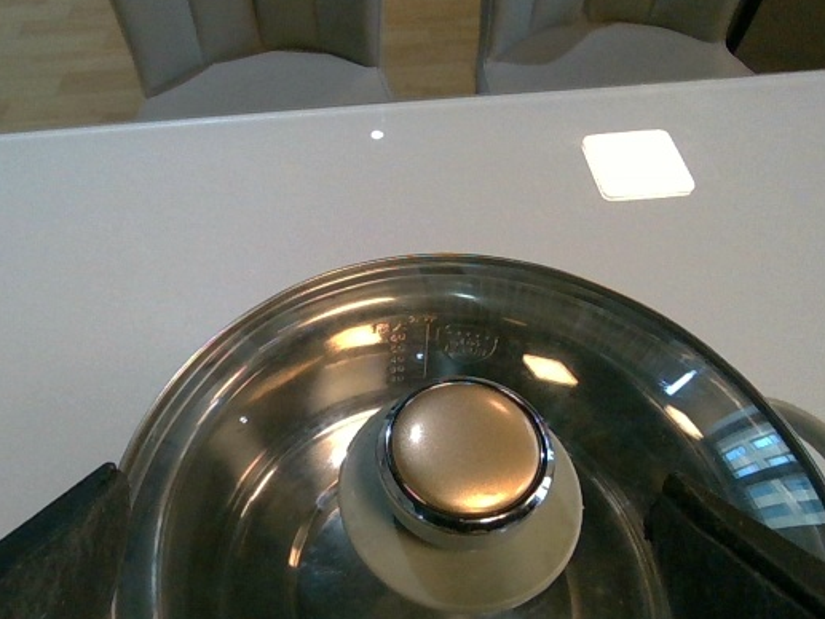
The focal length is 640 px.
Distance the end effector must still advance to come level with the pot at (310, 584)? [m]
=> 0.131 m
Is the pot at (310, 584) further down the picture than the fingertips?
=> yes
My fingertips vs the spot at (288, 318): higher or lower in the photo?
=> lower
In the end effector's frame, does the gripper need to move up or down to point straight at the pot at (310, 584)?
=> down
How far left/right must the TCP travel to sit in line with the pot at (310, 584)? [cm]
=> left: 1.7 cm
